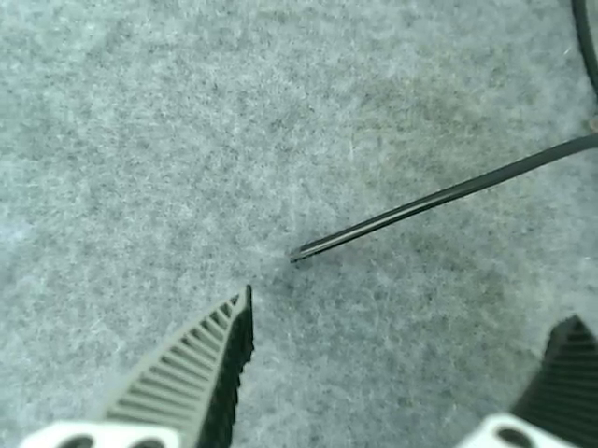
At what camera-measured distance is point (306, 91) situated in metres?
0.164

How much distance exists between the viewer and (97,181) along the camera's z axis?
6.08 inches

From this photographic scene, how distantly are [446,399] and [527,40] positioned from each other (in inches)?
5.85

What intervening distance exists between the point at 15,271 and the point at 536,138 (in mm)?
204

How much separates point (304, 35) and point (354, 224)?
0.253ft

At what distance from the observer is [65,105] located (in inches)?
6.13

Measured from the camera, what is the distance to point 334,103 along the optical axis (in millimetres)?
165

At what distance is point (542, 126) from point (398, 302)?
0.094 meters

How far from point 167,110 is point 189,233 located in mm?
47

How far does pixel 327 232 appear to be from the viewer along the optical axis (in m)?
0.160

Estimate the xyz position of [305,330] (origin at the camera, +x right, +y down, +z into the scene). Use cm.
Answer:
(0.3, 3.9, 15.6)

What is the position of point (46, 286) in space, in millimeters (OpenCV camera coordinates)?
(-88, 22, 149)

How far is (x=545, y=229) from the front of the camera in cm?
16.8

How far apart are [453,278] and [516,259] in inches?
1.05

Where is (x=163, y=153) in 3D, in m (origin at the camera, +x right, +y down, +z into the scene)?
(-0.050, -0.026, 0.157)

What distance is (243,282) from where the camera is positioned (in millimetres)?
156

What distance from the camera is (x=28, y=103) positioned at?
15.5 cm

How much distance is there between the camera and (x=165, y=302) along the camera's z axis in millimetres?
152
